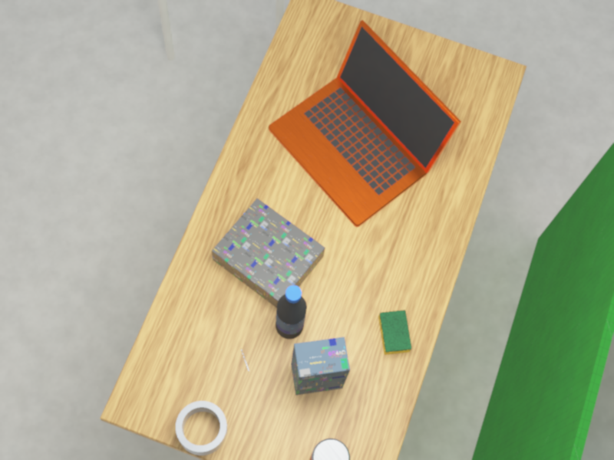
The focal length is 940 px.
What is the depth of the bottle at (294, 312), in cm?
184.9
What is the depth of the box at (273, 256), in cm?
199.5
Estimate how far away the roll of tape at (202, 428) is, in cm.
188.0
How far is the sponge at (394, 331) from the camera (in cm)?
194.6
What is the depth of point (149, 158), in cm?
313.0
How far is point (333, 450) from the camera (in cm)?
180.2
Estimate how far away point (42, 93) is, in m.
3.198
